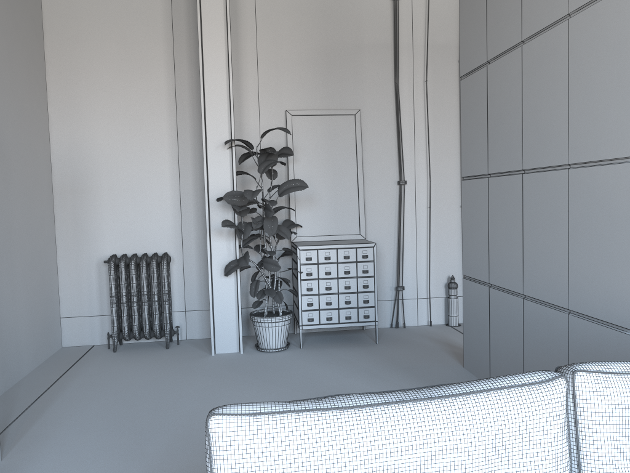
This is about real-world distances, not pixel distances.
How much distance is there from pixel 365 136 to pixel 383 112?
0.33 metres

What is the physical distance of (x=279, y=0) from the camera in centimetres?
583

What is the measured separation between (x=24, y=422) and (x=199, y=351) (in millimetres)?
1870

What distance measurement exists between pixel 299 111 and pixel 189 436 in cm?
363

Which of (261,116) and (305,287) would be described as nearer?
(305,287)

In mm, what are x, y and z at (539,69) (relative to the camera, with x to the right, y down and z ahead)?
(1362, -1008, 3304)

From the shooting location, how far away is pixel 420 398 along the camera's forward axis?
1.50 m

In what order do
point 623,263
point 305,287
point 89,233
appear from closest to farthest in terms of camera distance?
point 623,263 → point 305,287 → point 89,233

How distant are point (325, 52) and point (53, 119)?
9.62 ft

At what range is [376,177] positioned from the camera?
6.08 m

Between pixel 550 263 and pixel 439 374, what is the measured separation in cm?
162

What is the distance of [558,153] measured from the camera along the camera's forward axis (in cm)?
314

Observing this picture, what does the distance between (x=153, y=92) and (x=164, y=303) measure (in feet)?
7.26

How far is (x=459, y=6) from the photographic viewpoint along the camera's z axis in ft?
14.6

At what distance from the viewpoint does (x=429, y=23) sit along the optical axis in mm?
6058

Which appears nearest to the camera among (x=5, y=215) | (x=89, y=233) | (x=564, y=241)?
(x=564, y=241)

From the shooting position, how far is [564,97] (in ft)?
10.0

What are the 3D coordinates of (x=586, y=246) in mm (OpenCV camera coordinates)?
(1451, 54, 2921)

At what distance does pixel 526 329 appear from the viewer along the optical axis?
11.8 feet

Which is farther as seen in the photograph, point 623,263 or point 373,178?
point 373,178

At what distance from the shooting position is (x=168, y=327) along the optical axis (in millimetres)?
5557

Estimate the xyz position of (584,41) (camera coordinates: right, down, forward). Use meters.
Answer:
(1.42, -1.02, 2.86)

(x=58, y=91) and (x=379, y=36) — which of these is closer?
(x=58, y=91)
